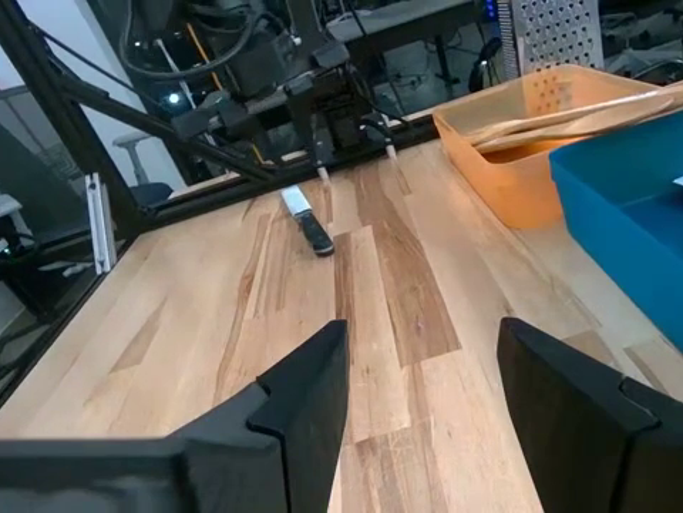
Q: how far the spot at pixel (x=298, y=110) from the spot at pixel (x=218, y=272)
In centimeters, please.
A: About 20.4 centimeters.
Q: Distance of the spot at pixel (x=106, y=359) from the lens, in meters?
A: The depth is 0.457 meters.
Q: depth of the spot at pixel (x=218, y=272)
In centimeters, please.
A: Looks like 54.2 centimeters.
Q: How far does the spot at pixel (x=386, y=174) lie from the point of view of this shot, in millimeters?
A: Estimated at 639 millimeters.
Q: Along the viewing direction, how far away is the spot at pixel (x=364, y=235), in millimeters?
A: Its depth is about 498 millimeters.
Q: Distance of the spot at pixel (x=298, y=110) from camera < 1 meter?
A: yes
